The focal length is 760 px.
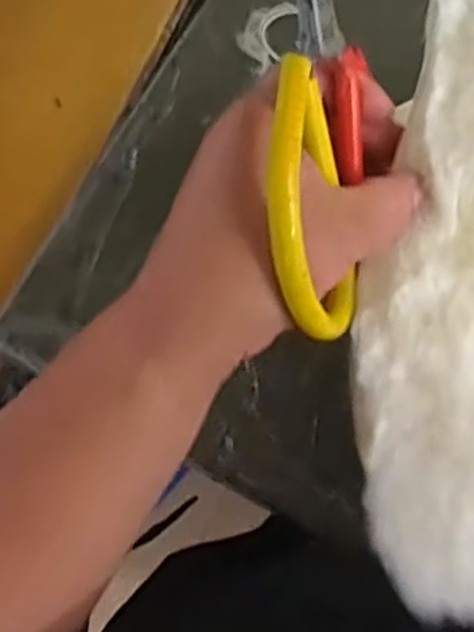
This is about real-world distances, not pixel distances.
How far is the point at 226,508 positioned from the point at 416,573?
55.3 centimetres

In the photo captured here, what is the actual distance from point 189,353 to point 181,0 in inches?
16.74

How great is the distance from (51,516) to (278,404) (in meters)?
0.281

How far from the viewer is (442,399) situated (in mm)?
288

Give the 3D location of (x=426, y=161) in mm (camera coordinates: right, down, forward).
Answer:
(71, -58, 276)

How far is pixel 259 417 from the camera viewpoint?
55.0cm

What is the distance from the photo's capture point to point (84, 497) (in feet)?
0.929

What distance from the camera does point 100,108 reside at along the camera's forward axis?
23.56 inches

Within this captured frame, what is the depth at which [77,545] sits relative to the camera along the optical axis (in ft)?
0.961

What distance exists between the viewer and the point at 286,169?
0.781ft

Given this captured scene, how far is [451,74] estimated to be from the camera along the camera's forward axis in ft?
0.907

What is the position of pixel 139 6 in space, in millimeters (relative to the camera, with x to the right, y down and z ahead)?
(-81, -250, 598)

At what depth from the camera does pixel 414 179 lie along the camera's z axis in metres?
0.279

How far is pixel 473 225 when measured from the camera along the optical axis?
0.912 ft

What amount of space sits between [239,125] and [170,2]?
15.18 inches

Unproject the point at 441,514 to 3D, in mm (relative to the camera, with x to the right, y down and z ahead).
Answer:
(76, 71, 292)
